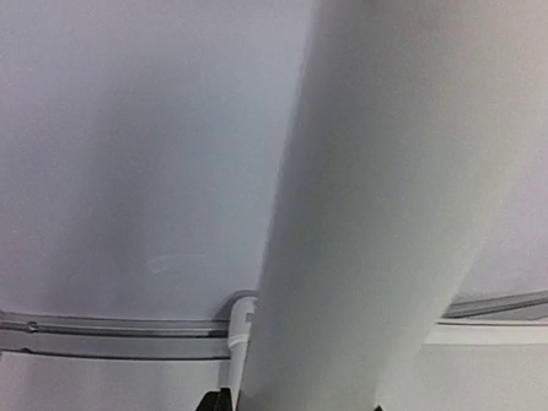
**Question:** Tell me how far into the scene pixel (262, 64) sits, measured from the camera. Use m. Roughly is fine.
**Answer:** 0.24 m

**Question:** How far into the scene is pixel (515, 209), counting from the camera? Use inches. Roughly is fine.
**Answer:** 14 in

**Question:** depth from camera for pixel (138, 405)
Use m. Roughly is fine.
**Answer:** 0.29 m

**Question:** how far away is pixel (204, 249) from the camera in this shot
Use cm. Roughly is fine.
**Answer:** 32 cm

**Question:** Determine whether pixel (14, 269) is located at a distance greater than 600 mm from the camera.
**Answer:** no

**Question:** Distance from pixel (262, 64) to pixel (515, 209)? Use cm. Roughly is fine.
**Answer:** 27 cm

